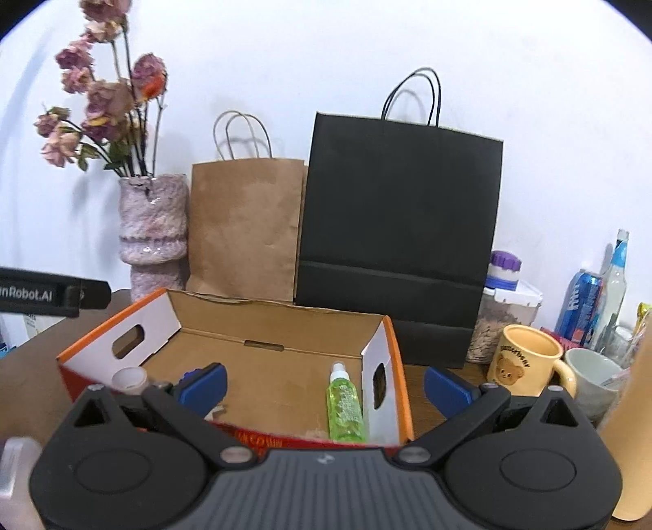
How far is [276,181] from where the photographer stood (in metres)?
0.43

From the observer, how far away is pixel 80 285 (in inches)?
5.31

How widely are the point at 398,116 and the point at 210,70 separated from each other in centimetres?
36.5

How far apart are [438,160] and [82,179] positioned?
0.79m

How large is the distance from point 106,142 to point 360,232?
501 millimetres

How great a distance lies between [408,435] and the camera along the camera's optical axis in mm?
190

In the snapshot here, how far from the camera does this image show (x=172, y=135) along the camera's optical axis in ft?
1.57

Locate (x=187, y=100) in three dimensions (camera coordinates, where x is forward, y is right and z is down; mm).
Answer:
(450, -271, -375)

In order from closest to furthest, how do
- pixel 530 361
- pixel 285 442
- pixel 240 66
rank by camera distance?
1. pixel 285 442
2. pixel 530 361
3. pixel 240 66

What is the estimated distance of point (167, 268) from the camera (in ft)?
1.55

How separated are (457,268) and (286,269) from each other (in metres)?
0.25

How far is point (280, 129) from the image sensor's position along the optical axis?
0.45 m

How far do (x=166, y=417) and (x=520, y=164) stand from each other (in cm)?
56.7

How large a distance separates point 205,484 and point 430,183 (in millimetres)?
380

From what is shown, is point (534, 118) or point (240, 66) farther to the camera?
point (240, 66)

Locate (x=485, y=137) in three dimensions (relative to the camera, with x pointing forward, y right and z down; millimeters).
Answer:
(313, 203, -202)

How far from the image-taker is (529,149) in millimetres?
396

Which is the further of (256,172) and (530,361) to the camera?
(256,172)

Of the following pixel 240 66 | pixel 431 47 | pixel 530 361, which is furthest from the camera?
pixel 240 66

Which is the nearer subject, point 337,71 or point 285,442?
point 285,442

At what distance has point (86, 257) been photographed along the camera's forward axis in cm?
60.5

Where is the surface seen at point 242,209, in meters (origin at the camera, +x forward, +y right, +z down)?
(0.442, -0.131, -0.131)

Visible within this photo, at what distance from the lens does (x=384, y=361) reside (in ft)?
1.05
